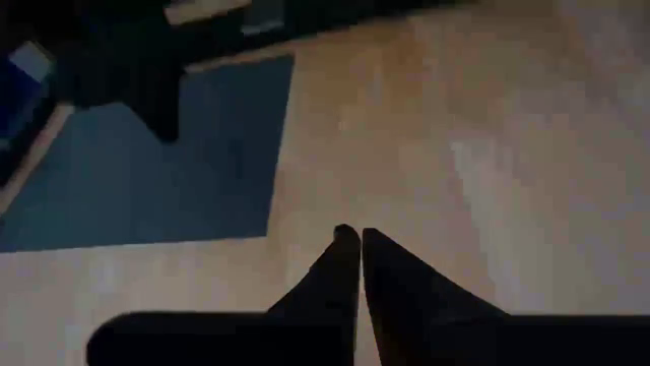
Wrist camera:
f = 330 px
From the viewpoint of this photo, the point at [444, 25] is 394 millimetres away.
From the viewpoint of this photo, the point at [529, 279] is 211 millimetres away.
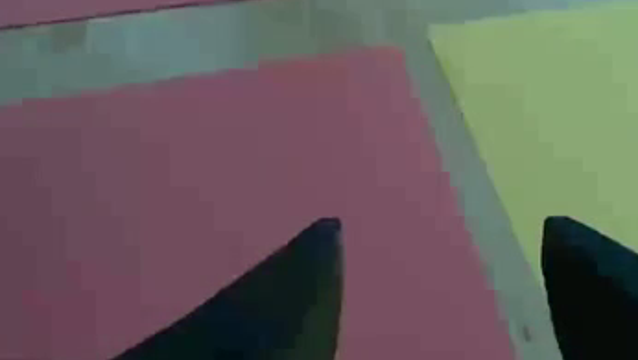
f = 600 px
From the viewpoint of this photo, the point at [421, 277] is 272 millimetres away.
From the viewpoint of this photo, the point at [72, 235] is 289 millimetres away.
